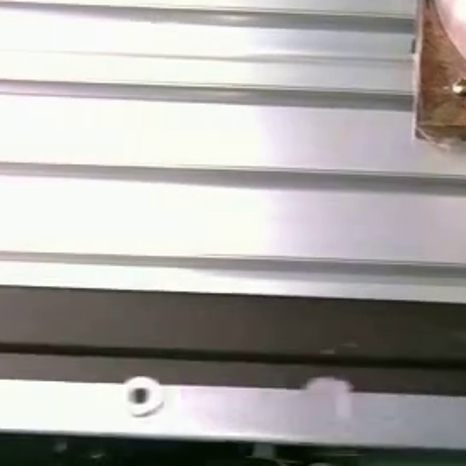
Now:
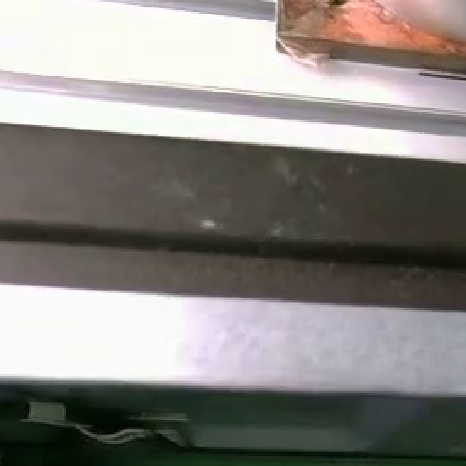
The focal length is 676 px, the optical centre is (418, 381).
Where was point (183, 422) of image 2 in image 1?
[357, 457]
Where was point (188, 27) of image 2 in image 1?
[342, 122]
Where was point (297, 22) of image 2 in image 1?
[434, 113]
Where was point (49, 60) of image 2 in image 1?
[233, 157]
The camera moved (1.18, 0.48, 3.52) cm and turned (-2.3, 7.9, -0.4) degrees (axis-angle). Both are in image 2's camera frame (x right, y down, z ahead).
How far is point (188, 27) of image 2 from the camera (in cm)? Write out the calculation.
In image 1: (342, 122)
Lens distortion: small
With the camera's turn undone = (342, 122) rotated by (2.3, -7.9, 0.4) degrees = (245, 82)
Disparity in x = 245 - 188 = 57 px
Pixels from centre = 245 - 418 = -173 px
Depth = (focal length * move right - pixels from centre * move ahead) / disparity = (676 * 1.18 - (-173) * 3.52) / 57 = (797.68 - (-608.96)) / 57 = 1406.64 / 57 = 24.7 cm
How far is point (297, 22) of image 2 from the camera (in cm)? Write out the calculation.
In image 1: (434, 113)
Lens distortion: small
With the camera's turn undone = (434, 113) rotated by (2.3, -7.9, 0.4) degrees = (342, 79)
Disparity in y = 79 - 22 = 57 px
Pixels from centre = 79 - 381 = -302 px
Depth = (focal length * move down - pixels from centre * move ahead) / disparity = (676 * 0.48 - (-302) * 3.52) / 57 = (324.48 - (-1063.04)) / 57 = 1387.52 / 57 = 24.3 cm
